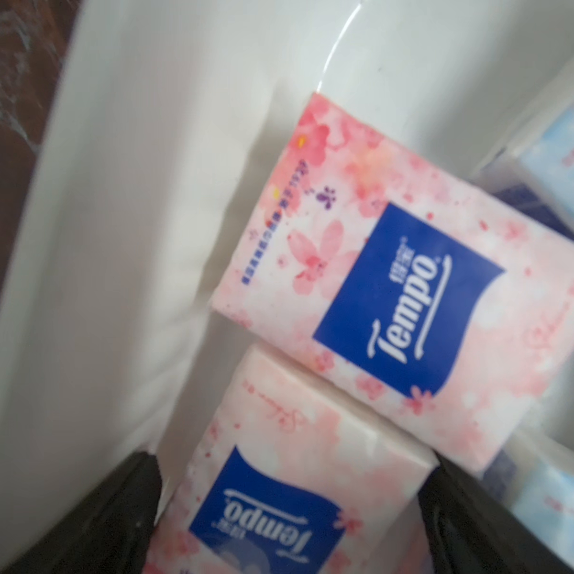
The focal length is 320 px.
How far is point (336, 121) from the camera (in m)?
0.070
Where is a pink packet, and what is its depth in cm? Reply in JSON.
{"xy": [389, 273], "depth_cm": 7.0}
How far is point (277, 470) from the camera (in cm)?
7.7
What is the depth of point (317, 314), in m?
0.073
